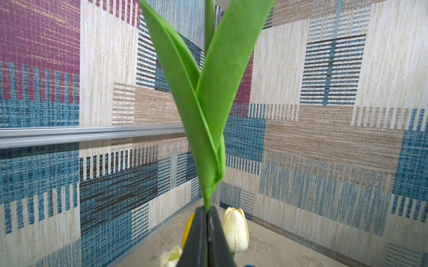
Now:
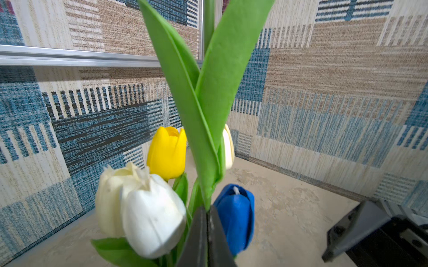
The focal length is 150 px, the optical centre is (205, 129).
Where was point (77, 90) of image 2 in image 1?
[106, 154]
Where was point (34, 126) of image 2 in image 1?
[65, 187]
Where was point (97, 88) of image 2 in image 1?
[121, 151]
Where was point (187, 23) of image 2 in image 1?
hidden
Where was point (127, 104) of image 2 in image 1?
[142, 163]
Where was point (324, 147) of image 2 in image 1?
[325, 210]
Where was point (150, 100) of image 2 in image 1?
[162, 158]
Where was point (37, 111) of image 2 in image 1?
[72, 173]
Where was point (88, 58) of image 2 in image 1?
[122, 131]
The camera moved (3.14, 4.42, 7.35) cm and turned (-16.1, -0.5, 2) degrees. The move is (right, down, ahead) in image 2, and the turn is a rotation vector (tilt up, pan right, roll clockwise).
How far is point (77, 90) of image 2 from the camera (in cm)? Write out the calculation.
Same point in image 1: (106, 154)
Lens distortion: small
With the camera's turn undone = (106, 154) rotated by (16.1, 0.5, -2) degrees = (109, 115)
Disparity in x = 109 - 77 = 32 px
Pixels from centre = 109 - 205 = -96 px
Depth = (focal length × move right - pixels from centre × move ahead) / disparity = (150 × 3.14 - (-96) × 7.35) / 32 = (471 - (-705.6)) / 32 = 1176.6 / 32 = 36.8 cm
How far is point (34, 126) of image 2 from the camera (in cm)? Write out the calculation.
Same point in image 1: (65, 187)
Lens distortion: small
With the camera's turn undone = (65, 187) rotated by (16.1, 0.5, -2) degrees = (78, 146)
Disparity in x = 78 - 34 = 44 px
Pixels from centre = 78 - 205 = -127 px
Depth = (focal length × move right - pixels from centre × move ahead) / disparity = (150 × 3.14 - (-127) × 7.35) / 44 = (471 - (-933.45)) / 44 = 1404.45 / 44 = 31.9 cm
